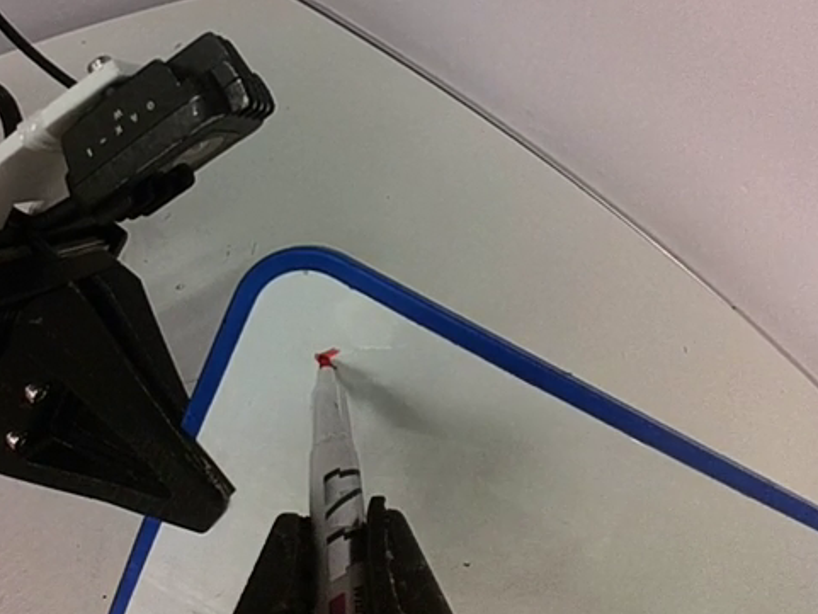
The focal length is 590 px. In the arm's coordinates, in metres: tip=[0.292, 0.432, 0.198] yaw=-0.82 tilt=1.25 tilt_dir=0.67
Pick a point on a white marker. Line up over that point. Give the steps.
White marker: at (334, 454)
Where the gripper would land: (349, 535)
Gap right in the image ≈ -0.003 m
Gap up in the image ≈ 0.018 m
Image right, in the arm's axes = (cos(yaw), sin(yaw)) = (cos(-0.82), sin(-0.82)) = (0.682, -0.731)
Image up, in the arm's axes = (-sin(yaw), cos(yaw)) = (0.731, 0.682)
Move = gap right × image right + gap up × image up = -0.003 × (0.682, -0.731) + 0.018 × (0.731, 0.682) = (0.011, 0.014) m
New position = tip + move = (0.292, 0.432) + (0.011, 0.014) = (0.303, 0.446) m
Length of the move = √(0.011² + 0.014²) = 0.018 m
Lined up to begin with (within 0.02 m)? 0.018 < 0.02, so yes
